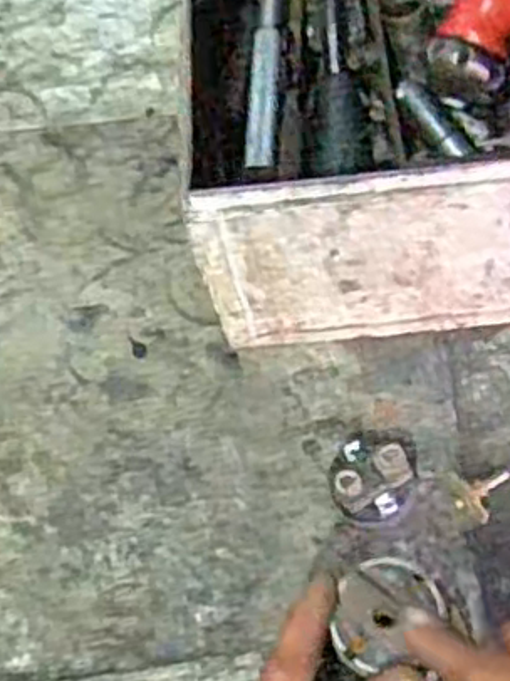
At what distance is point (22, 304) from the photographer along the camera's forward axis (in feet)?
2.064

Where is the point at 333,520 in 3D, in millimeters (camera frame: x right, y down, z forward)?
(42, 95, 531)

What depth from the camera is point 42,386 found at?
601 mm

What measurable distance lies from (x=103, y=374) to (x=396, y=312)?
0.177 metres

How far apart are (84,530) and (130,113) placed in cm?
28.1

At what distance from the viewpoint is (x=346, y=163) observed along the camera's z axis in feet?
1.897

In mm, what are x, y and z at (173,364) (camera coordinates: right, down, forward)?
(-47, 14, 594)

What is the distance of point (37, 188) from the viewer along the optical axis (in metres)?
0.665

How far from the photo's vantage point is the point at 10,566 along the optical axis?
555 millimetres

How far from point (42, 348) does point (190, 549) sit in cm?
15.8

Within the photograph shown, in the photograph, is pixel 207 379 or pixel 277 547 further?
pixel 207 379

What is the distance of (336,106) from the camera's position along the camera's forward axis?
59.3cm

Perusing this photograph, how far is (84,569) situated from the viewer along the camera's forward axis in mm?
546

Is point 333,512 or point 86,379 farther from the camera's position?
point 86,379

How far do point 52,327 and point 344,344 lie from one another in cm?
17.7

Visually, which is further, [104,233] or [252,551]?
[104,233]

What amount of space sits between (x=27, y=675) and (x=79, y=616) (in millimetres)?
37

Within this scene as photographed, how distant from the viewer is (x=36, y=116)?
69.1cm

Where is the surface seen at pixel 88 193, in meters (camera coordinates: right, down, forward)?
(-0.106, -0.094, 0.655)

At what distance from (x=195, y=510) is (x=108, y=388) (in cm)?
9.5

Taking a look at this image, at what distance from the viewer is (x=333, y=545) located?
1.729 feet
